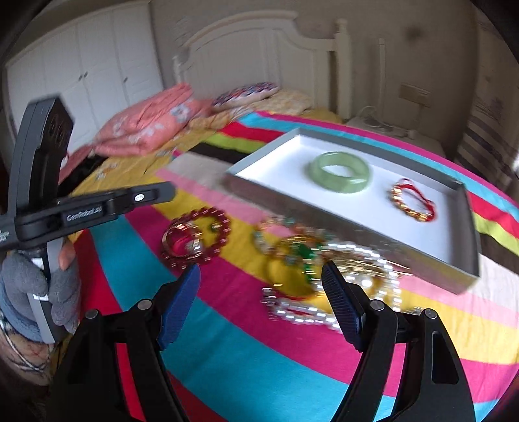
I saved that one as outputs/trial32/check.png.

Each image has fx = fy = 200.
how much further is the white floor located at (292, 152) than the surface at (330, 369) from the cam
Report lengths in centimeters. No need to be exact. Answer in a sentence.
Behind the surface at (330, 369), at a greater camera distance, sits the white floor located at (292, 152), by 20cm.

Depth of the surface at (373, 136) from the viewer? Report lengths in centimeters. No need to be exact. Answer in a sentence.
From the lens, the surface at (373, 136) is about 35cm away.

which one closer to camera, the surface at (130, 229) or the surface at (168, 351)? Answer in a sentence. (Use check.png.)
Weighing the surface at (130, 229) against the surface at (168, 351) for camera distance, the nearer is the surface at (168, 351).

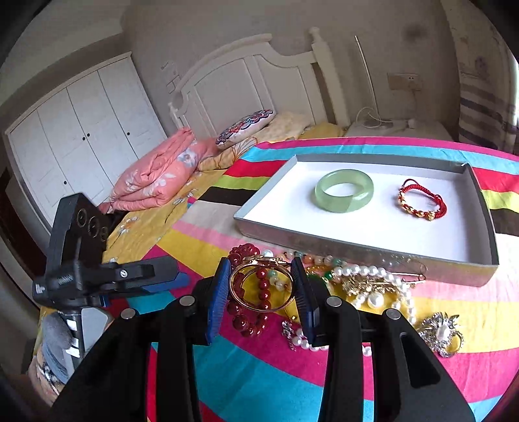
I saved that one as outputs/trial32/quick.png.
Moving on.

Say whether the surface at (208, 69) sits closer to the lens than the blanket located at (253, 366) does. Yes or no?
no

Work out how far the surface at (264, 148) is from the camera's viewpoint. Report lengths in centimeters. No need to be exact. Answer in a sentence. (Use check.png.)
The distance between the lens and the surface at (264, 148) is 27cm.

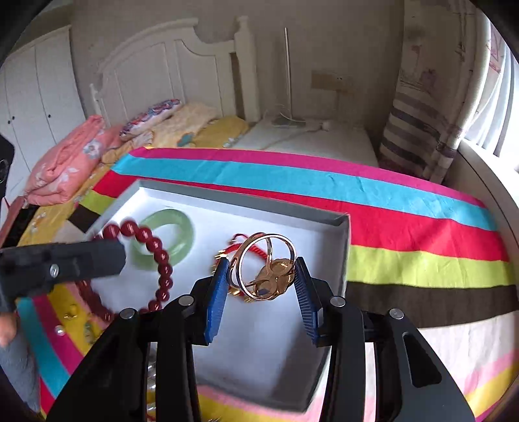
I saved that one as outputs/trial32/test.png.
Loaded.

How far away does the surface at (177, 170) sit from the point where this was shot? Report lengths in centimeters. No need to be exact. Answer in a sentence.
The distance between the camera and the surface at (177, 170) comes out to 33cm.

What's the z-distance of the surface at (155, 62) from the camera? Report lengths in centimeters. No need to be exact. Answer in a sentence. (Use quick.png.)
From where the picture was taken, the surface at (155, 62) is about 133cm away.

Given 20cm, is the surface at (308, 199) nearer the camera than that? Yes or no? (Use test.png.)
no

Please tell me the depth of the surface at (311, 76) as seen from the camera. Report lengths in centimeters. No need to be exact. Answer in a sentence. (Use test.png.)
The depth at the surface at (311, 76) is 74cm.

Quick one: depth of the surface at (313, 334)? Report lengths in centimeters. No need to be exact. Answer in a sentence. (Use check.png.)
The depth of the surface at (313, 334) is 12cm.

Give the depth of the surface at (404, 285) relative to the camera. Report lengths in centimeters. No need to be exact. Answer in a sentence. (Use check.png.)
The surface at (404, 285) sits 13cm from the camera.

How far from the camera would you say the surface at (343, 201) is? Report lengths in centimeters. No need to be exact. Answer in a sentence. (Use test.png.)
The camera is separated from the surface at (343, 201) by 24cm.

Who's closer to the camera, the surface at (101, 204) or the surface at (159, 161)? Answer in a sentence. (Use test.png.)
Between the surface at (101, 204) and the surface at (159, 161), the one that comes first in depth is the surface at (101, 204).

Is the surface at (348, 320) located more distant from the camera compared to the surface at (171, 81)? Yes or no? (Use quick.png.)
no

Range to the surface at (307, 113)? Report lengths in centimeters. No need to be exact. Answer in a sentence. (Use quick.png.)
The depth at the surface at (307, 113) is 103cm.

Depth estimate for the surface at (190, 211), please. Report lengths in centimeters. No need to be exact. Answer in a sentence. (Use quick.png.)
The surface at (190, 211) has a depth from the camera of 38cm.

